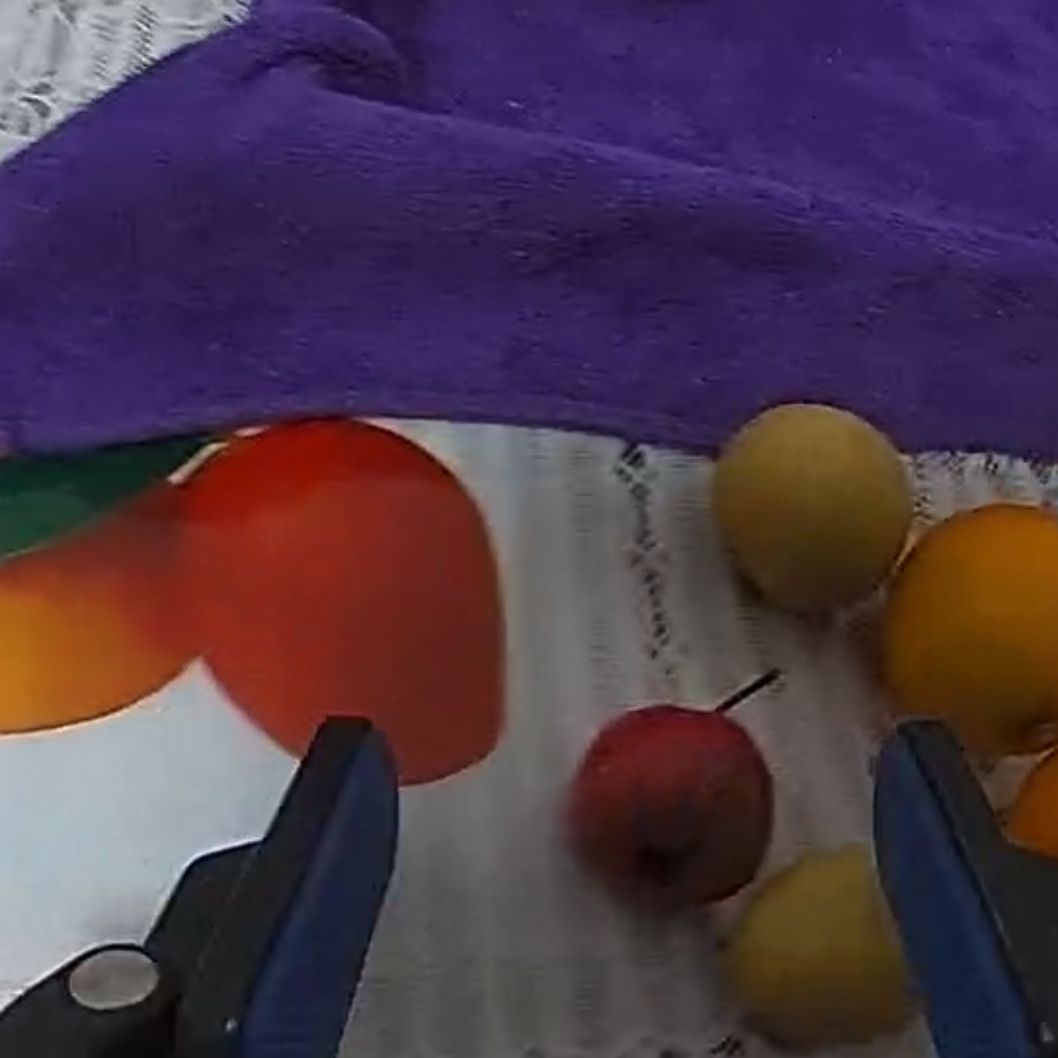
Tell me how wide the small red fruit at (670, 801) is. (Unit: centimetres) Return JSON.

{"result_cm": 2.3}

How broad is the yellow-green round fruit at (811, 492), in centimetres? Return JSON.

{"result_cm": 2.6}

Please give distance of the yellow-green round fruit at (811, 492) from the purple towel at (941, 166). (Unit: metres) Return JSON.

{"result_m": 0.108}

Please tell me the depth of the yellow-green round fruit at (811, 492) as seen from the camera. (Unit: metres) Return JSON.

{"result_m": 0.152}

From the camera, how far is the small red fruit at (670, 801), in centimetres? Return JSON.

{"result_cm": 12.5}

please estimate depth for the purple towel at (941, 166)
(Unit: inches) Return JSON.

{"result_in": 9.1}

